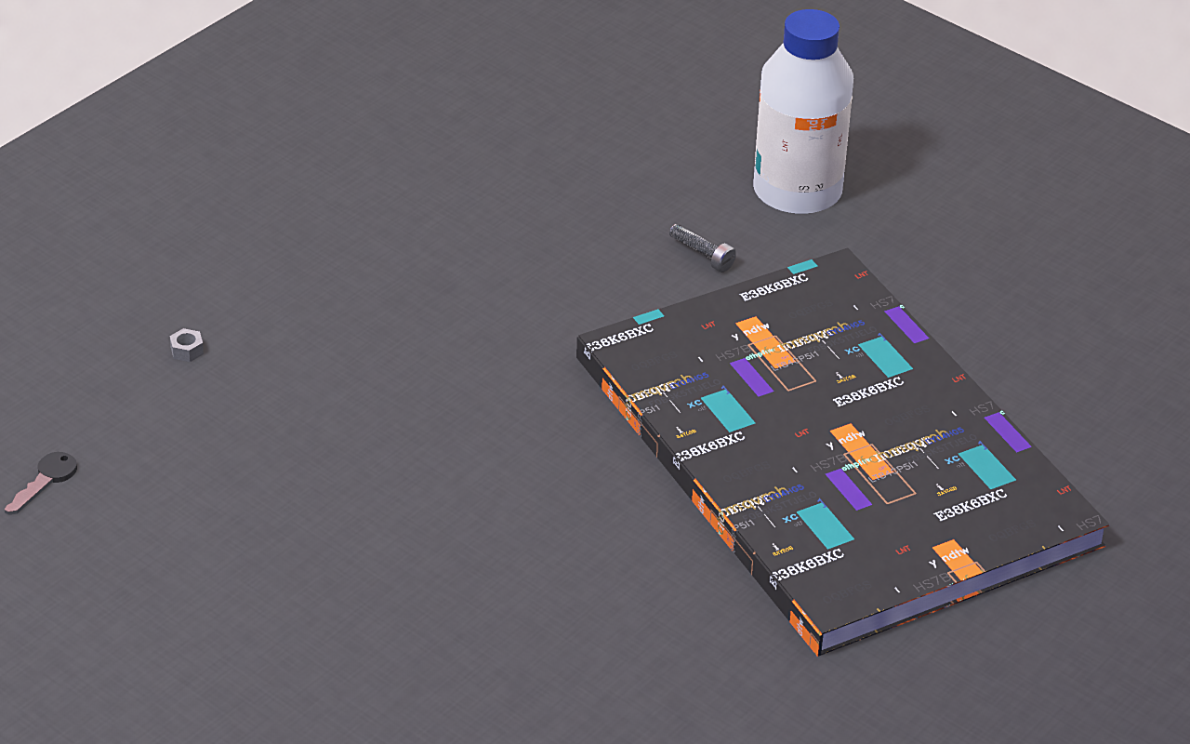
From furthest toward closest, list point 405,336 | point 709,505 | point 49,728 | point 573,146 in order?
point 573,146 > point 405,336 > point 709,505 > point 49,728

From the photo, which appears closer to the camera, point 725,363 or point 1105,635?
point 1105,635

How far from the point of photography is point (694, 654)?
4.820ft

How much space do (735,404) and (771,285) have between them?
101 mm

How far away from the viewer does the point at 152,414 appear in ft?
5.216

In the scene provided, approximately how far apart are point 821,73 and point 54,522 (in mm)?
486

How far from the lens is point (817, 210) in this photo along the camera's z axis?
1735 millimetres

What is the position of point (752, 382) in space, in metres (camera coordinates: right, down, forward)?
(0.082, 0.006, 1.598)

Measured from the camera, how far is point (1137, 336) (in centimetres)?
165.9

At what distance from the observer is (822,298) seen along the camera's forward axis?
1.652 meters

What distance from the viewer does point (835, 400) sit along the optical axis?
1.589m

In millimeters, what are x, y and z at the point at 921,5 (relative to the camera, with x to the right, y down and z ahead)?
(333, -373, 3111)

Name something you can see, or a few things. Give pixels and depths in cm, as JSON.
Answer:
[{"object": "key", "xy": [46, 475], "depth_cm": 154.7}, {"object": "bolt", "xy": [714, 252], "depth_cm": 168.4}]

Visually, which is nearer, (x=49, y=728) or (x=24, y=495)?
(x=49, y=728)

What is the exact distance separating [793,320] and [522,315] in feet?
0.484

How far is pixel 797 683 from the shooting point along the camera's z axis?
57.34 inches

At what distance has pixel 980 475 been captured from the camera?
1548mm

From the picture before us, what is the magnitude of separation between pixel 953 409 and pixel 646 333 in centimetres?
16.8
